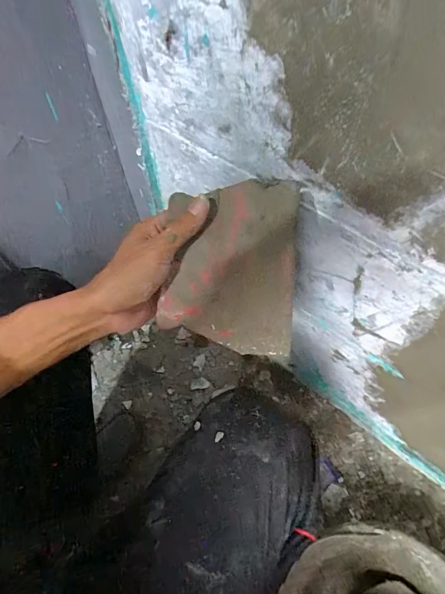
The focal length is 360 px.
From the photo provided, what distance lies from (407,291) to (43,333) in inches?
14.73

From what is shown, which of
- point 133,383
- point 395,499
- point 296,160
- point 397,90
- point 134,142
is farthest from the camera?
point 133,383

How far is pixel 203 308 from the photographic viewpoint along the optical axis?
1.156ft

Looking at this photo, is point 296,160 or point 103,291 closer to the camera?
point 103,291

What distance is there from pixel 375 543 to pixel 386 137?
0.507 meters

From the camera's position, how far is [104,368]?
839 mm

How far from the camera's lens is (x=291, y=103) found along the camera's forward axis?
33.9 centimetres

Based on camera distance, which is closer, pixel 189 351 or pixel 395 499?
pixel 395 499

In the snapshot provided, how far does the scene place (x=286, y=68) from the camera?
0.319 meters

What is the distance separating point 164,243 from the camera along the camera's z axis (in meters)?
0.343

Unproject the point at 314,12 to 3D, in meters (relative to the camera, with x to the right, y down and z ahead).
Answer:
(0.070, -0.215, 0.271)

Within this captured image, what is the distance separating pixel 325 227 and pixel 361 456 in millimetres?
497

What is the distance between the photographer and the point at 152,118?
52.4cm

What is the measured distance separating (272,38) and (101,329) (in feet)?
0.997

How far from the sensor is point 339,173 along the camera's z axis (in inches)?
13.80

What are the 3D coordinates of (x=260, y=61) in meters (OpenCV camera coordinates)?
(0.035, -0.218, 0.333)

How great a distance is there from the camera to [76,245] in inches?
27.27

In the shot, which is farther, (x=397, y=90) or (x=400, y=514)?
(x=400, y=514)

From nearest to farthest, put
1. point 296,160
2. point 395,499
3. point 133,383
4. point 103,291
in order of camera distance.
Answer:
1. point 103,291
2. point 296,160
3. point 395,499
4. point 133,383

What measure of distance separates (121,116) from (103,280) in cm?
33.9

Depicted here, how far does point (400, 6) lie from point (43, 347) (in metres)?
0.382

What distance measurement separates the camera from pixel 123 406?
779mm

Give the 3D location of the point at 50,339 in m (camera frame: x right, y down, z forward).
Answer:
(-0.159, 0.039, 0.330)
